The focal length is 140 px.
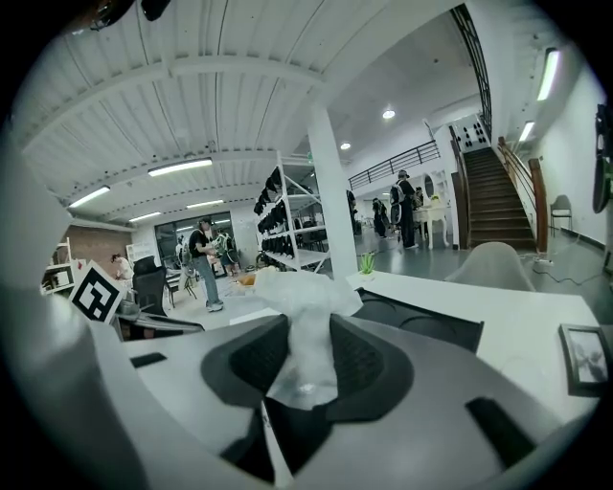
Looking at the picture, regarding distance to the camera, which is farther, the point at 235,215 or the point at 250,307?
the point at 235,215

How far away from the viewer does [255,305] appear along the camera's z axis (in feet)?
6.676

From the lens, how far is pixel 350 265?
1771mm

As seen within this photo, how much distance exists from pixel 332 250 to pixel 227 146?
2.860 m

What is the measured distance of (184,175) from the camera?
2.785m

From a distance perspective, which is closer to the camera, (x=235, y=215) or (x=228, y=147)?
(x=228, y=147)

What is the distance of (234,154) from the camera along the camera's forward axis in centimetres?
256.3

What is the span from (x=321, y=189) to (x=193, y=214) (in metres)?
5.450

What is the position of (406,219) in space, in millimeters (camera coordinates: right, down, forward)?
(2100, -545, 2771)

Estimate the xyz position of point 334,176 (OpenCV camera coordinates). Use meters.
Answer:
(0.307, -0.837, 1.661)

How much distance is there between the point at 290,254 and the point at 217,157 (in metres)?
2.644

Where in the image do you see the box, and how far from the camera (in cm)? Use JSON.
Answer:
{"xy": [425, 324], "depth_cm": 16.3}

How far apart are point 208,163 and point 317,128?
6.673 ft

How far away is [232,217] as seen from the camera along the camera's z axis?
5.151 m

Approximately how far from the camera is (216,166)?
9.612 ft

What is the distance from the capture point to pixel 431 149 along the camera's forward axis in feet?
13.813

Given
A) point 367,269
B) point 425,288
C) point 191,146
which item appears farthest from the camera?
point 191,146

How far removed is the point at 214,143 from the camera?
6.847 feet
